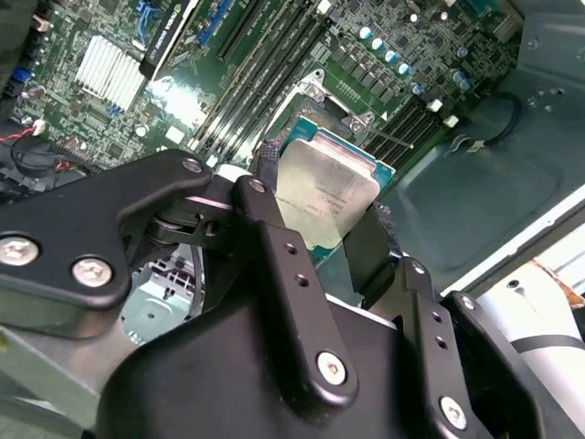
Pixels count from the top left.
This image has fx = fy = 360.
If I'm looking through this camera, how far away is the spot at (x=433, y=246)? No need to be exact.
Approximately 253 mm

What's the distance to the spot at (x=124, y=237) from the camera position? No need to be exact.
Approximately 82 mm

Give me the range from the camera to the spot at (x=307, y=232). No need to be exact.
Approximately 155 mm

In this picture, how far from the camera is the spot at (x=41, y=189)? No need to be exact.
Approximately 323 mm

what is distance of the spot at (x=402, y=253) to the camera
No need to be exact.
Approximately 128 mm

